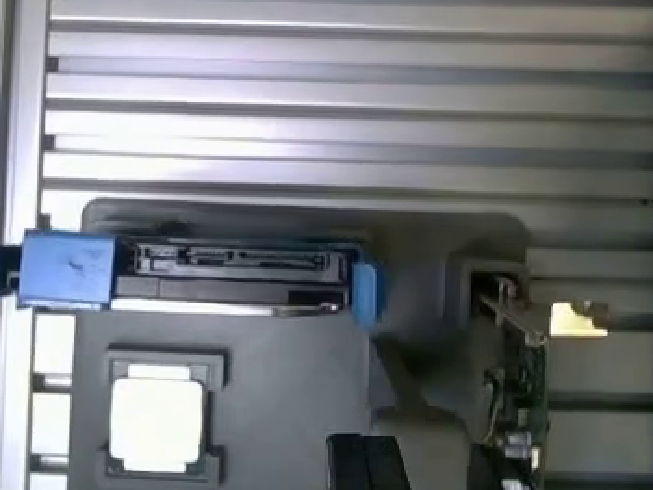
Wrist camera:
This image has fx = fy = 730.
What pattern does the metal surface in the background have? It has parallel horizontal slats or grooves.
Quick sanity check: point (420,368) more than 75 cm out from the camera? No
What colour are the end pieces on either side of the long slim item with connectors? The end pieces are blue.
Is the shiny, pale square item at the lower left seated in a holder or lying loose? It is seated in a dark holder.
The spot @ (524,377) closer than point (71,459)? Yes
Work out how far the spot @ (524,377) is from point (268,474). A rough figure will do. Measured point to point, the spot @ (524,377) and point (268,474) are 14 cm apart.
